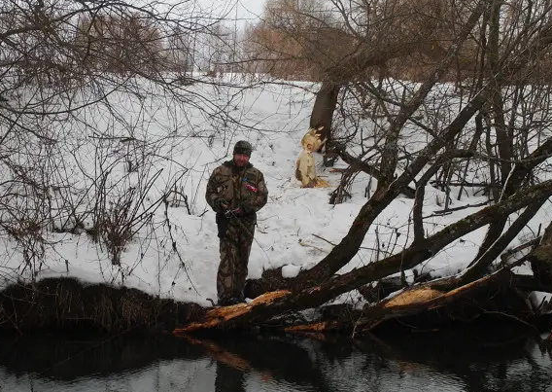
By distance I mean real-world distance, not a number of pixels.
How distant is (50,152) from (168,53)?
5.48 ft

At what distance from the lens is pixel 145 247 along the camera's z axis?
890 cm

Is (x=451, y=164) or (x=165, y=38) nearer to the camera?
(x=165, y=38)

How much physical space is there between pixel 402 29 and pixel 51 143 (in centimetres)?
485

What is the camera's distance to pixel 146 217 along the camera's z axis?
903 centimetres

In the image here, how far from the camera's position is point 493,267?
27.7 feet

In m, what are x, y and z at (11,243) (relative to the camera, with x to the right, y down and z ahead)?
(-2.95, 0.53, 8.17)

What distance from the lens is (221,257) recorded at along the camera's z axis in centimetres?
815

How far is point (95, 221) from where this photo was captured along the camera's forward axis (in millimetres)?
8987

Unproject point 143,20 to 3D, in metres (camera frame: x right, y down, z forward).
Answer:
(-1.25, -1.64, 6.98)

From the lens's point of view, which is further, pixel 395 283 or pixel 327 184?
pixel 327 184

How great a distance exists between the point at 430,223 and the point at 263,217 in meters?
2.29

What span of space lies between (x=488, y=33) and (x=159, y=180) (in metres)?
5.01

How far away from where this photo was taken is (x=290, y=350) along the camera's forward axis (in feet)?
25.2

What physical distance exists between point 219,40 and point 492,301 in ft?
14.5

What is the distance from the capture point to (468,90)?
8.69 meters

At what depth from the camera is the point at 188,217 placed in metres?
9.95

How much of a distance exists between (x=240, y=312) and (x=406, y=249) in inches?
77.9

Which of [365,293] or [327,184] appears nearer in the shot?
[365,293]

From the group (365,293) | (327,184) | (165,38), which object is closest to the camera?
(165,38)

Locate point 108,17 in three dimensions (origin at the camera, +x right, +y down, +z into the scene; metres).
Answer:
(-1.58, -1.67, 6.98)

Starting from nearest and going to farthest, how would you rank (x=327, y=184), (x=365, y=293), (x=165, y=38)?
(x=165, y=38), (x=365, y=293), (x=327, y=184)

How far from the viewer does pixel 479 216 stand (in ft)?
22.8
